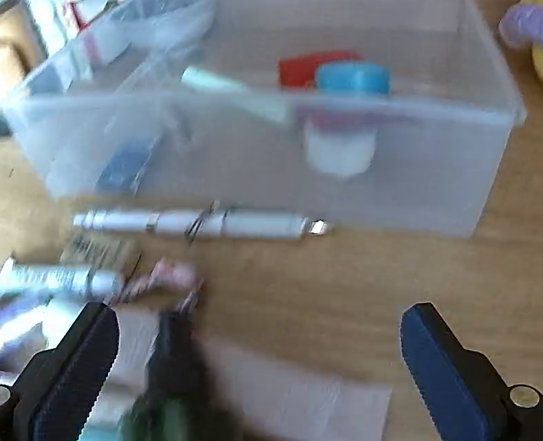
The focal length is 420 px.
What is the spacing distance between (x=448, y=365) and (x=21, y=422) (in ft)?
0.279

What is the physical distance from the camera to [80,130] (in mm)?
202

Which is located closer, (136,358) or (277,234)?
(136,358)

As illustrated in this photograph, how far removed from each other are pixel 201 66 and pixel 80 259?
0.205 m

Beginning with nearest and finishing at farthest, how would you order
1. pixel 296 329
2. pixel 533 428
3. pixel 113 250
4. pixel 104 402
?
pixel 533 428
pixel 104 402
pixel 296 329
pixel 113 250

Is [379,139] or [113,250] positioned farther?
[113,250]

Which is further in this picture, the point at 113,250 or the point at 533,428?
the point at 113,250

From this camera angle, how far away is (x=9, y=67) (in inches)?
9.96

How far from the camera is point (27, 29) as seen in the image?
0.289 meters

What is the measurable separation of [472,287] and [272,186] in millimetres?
105

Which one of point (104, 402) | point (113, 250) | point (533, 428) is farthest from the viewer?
point (113, 250)

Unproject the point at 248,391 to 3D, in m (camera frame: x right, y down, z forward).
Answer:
(-0.008, 0.065, 0.152)

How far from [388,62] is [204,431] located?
0.272m

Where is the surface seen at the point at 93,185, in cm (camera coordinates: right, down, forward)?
(-10.7, -2.1, 24.0)

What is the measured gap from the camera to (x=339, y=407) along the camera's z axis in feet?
0.471

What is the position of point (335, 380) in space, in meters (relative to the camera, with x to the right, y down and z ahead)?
(0.025, 0.061, 0.155)

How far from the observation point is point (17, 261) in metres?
0.220

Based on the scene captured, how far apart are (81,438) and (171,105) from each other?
0.141m

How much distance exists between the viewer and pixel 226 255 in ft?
0.678

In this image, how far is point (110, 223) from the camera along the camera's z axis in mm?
221

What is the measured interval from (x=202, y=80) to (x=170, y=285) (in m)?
0.169

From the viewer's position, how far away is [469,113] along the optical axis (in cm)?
14.2

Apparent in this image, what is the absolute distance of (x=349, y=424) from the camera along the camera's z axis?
140 millimetres
